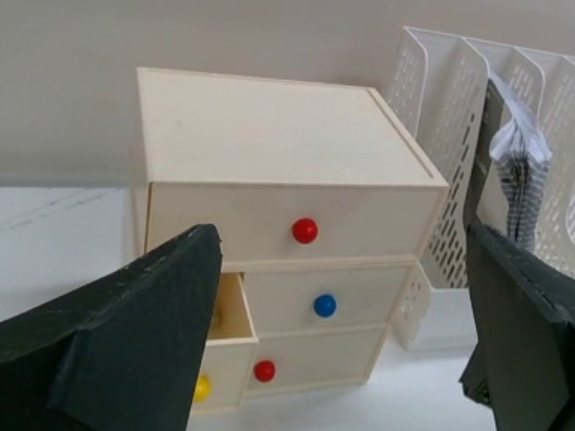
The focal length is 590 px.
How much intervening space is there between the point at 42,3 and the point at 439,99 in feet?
1.524

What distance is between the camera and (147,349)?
4.17 inches

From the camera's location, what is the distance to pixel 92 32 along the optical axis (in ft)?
2.193

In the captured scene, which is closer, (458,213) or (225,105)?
(225,105)

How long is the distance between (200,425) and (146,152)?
252mm

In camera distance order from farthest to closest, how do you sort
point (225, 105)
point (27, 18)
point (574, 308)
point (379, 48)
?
point (379, 48), point (27, 18), point (225, 105), point (574, 308)

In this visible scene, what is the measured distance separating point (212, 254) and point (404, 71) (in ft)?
1.871

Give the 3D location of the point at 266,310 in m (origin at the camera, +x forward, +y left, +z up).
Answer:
(0.489, 0.016, -0.076)

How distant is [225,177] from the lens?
40.2 cm

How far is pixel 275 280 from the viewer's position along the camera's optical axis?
47.0cm

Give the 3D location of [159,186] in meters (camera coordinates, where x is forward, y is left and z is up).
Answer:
(0.388, 0.080, 0.019)

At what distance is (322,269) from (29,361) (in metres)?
0.410

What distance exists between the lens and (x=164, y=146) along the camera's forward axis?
0.419 m

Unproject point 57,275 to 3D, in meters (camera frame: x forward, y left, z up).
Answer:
(0.633, 0.231, -0.060)

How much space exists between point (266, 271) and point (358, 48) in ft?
1.345

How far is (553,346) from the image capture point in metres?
0.077

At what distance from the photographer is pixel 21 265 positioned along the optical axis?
2.086 ft

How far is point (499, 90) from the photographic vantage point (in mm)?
607

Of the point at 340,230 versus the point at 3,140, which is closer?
the point at 340,230

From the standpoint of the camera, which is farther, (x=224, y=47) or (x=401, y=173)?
(x=224, y=47)

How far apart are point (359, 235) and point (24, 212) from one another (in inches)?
16.65

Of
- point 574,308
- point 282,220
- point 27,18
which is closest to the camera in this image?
point 574,308

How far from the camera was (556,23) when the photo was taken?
803 mm
